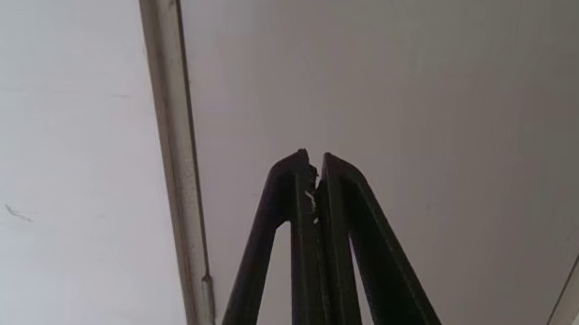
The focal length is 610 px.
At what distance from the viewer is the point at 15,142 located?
2.448 ft

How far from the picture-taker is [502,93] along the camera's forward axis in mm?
681

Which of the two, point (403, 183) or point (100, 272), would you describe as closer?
point (403, 183)

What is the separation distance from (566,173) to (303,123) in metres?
0.315

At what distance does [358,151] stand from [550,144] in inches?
8.54

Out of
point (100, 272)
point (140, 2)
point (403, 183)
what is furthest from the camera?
point (100, 272)

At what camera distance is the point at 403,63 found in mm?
672

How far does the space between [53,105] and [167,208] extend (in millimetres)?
192

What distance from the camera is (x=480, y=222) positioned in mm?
790

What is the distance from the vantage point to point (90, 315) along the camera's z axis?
940 millimetres

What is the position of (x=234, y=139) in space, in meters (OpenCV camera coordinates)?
(-0.069, -0.028, 0.755)

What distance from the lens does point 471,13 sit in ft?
2.078

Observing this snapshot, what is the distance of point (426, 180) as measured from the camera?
76.1cm

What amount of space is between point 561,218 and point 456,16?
308 mm

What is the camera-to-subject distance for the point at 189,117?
742mm

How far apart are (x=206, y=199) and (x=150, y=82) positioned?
200 mm

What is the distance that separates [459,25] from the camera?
0.642 m

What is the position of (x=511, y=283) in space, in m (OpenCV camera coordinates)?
(0.305, 0.168, 0.847)

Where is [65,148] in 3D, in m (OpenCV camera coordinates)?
(-0.278, -0.018, 0.745)

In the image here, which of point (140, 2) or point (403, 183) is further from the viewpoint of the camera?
point (403, 183)

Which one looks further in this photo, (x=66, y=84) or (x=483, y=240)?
(x=483, y=240)

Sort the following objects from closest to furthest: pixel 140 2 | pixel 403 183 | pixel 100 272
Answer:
pixel 140 2, pixel 403 183, pixel 100 272

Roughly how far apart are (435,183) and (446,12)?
0.219 m
